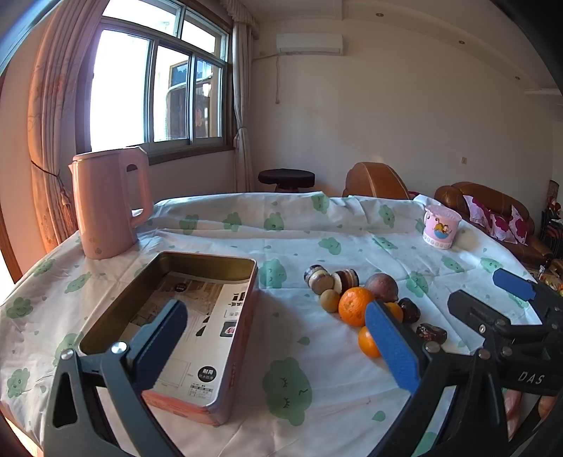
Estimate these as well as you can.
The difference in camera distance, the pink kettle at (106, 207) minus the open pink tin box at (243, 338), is 12.8 cm.
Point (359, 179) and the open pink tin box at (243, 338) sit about 166.6 cm from each other.
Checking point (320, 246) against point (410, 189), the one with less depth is point (320, 246).
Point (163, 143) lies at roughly 133.1 cm from the camera.
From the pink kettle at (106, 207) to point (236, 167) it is 216.2 cm.
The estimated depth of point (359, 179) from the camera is 158.4 cm.
